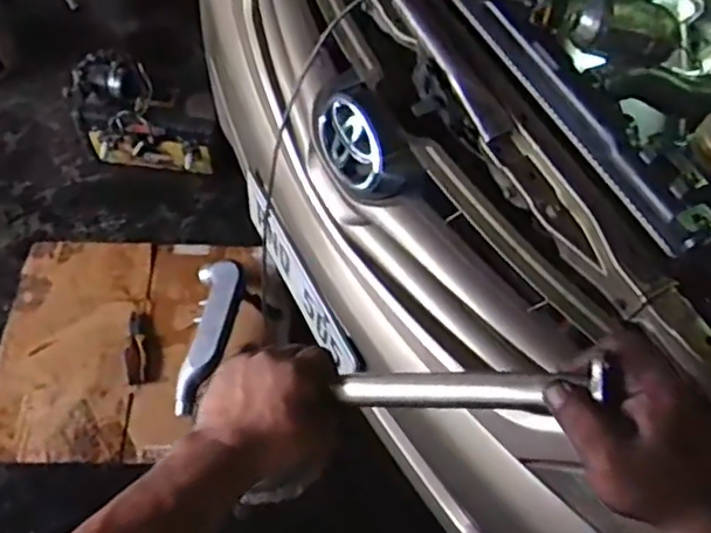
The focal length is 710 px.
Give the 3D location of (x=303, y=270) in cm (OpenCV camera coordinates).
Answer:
(-8.0, 0.6, 110.2)

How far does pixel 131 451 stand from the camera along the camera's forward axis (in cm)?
151.8

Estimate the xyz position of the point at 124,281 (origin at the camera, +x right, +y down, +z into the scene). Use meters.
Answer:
(-0.562, 0.036, 1.735)

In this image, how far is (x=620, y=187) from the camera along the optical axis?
0.79 metres

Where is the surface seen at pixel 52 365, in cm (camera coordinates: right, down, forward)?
(-68.2, 22.2, 160.2)

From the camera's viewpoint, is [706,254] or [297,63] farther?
[297,63]

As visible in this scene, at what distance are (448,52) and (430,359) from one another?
38.4 cm

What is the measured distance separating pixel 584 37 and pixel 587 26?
15 mm

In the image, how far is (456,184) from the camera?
83.8 centimetres

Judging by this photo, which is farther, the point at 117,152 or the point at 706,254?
the point at 117,152

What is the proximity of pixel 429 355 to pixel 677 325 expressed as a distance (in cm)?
29.6

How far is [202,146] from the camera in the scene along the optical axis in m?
1.82

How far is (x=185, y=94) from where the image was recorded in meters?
1.80

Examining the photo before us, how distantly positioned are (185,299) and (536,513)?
110.7cm

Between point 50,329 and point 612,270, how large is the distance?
4.367ft

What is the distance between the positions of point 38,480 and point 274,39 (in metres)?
1.04

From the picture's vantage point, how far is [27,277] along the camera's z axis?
1709 mm

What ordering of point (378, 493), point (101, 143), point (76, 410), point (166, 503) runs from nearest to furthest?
point (166, 503), point (378, 493), point (76, 410), point (101, 143)

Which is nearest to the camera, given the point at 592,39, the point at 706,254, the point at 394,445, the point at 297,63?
the point at 706,254

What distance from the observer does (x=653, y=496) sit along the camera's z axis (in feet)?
1.31

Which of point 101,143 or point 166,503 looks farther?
point 101,143

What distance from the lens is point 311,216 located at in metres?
1.03

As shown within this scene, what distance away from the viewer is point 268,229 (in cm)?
117.8
